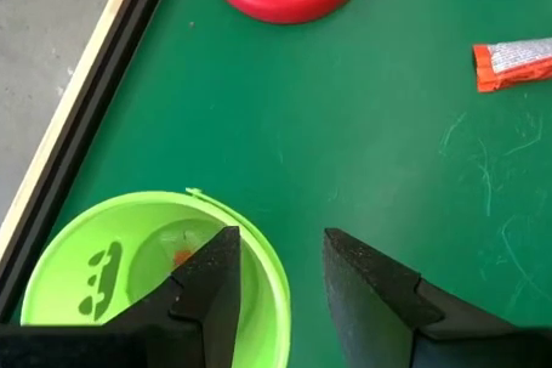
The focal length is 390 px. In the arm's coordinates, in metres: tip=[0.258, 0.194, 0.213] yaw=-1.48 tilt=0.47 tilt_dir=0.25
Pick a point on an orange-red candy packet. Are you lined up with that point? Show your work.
Orange-red candy packet: at (525, 61)
Going straight down, the gripper lands at: (281, 230)
Offset right in the picture ≈ 0.196 m
Offset up in the picture ≈ 0.134 m
Picture right, in the arm's axes = (cos(yaw), sin(yaw)) = (cos(-1.48), sin(-1.48)) = (0.091, -0.996)
Picture up, in the arm's axes = (-sin(yaw), cos(yaw)) = (0.996, 0.091)
Move = offset right × picture right + offset up × picture up = 0.196 × (0.091, -0.996) + 0.134 × (0.996, 0.091) = (0.151, -0.183) m
New position = tip + move = (0.258, 0.194) + (0.151, -0.183) = (0.409, 0.011) m
Length of the move = √(0.151² + (-0.183)²) = 0.237 m
Lined up (within 0.02 m)? 0.237 ≥ 0.02, so no
